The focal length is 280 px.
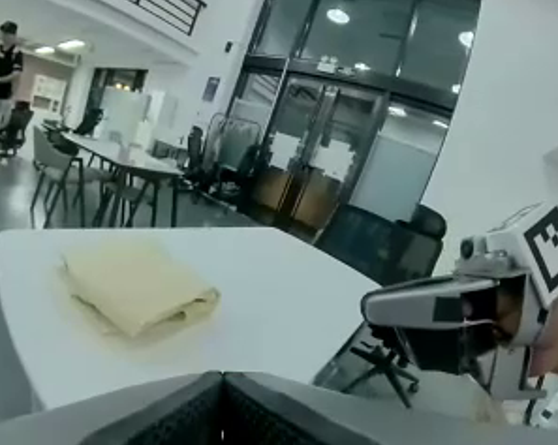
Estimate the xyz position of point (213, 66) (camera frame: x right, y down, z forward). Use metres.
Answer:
(-1.127, -2.924, 4.833)

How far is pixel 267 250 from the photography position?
1.002m

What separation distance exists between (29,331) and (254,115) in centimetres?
499.0

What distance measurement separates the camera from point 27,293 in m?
0.323

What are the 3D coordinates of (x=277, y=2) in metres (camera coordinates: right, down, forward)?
(0.126, -4.188, 4.742)

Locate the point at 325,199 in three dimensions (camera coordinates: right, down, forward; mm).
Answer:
(713, -341, 4361)

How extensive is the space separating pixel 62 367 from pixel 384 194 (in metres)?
4.218

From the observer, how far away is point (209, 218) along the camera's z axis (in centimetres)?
400.8

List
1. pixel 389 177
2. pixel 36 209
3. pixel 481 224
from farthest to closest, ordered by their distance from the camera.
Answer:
1. pixel 389 177
2. pixel 481 224
3. pixel 36 209

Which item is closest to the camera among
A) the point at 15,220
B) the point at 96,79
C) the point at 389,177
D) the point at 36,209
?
the point at 15,220

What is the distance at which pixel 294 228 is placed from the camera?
460.3 centimetres

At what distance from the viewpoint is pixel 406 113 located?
386.8 centimetres

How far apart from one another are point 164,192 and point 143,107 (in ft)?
6.935

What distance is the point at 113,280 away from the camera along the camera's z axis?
1.278 ft

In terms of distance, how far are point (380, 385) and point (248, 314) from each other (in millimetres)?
1878

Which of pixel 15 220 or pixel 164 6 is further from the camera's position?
pixel 164 6

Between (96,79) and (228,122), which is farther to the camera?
(96,79)

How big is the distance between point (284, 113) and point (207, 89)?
1573 mm

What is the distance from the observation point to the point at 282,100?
460.9 centimetres

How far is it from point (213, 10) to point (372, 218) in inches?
216.59

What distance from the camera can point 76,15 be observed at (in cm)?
313.7

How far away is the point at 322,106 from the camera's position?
4307 mm

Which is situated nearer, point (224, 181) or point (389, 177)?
point (389, 177)
